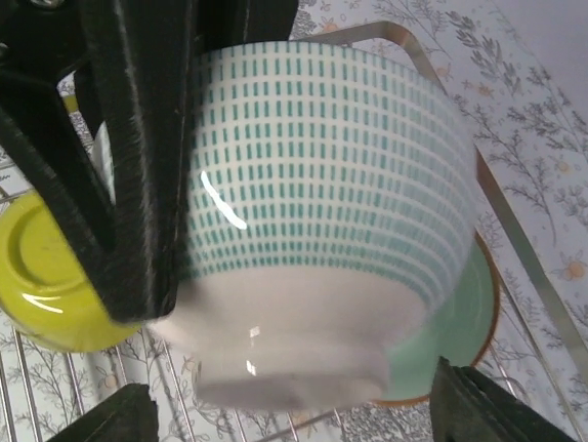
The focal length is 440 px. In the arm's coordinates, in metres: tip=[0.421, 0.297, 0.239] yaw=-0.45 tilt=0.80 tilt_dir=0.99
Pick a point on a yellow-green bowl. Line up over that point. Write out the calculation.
Yellow-green bowl: pixel (43, 291)
Where the gripper would land: (290, 406)
Error right in the image ≈ -0.120 m
Error up in the image ≈ 0.060 m
Image right, in the arm's axes = (cos(yaw), sin(yaw)) = (cos(-0.45), sin(-0.45)) = (0.900, -0.435)
Image up, in the arm's axes = (-sin(yaw), cos(yaw)) = (0.435, 0.900)
Move = error right * image right + error up * image up = -0.120 * (0.900, -0.435) + 0.060 * (0.435, 0.900) = (-0.082, 0.106) m
New position = tip + move = (0.421, 0.297) + (-0.082, 0.106) = (0.339, 0.403) m
Length of the move = sqrt((-0.082)^2 + 0.106^2) = 0.134 m
Lined up already (within 0.02 m)? 0.134 >= 0.02, so no
